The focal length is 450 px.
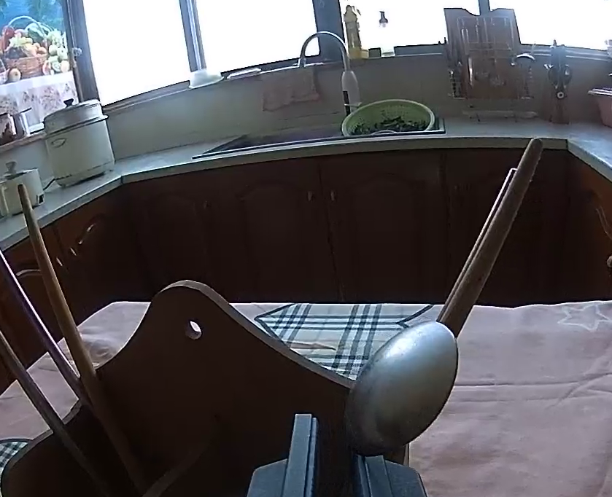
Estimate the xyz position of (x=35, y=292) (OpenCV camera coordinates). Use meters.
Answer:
(-0.774, 0.100, 1.113)

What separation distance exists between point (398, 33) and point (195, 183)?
103.9 cm

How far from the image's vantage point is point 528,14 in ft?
5.091

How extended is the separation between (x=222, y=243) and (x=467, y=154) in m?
0.831

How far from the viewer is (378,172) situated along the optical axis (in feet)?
4.144

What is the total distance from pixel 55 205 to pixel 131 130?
939 mm

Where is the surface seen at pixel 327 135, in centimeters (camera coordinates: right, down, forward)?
(7.5, -40.7, 157.1)

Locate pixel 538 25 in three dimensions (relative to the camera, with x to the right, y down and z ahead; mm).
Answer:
(956, -987, 1552)

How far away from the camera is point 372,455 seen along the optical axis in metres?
0.095

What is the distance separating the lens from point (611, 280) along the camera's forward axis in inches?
30.96

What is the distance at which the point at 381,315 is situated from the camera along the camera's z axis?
1.509 ft

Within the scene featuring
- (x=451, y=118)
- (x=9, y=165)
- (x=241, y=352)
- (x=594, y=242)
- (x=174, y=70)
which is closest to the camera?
(x=241, y=352)

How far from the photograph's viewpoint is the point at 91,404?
17.2 cm

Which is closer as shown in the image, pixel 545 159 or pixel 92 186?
pixel 545 159

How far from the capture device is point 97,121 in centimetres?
159.6

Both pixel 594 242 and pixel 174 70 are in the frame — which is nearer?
pixel 594 242

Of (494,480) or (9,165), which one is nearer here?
(494,480)

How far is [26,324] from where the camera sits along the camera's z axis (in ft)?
3.526

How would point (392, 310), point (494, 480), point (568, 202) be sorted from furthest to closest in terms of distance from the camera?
point (568, 202) > point (392, 310) > point (494, 480)

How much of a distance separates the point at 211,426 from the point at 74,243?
1.316 meters

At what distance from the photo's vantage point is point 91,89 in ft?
7.170

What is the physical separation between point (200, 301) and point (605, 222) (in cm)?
98.2

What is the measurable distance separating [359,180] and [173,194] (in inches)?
24.75
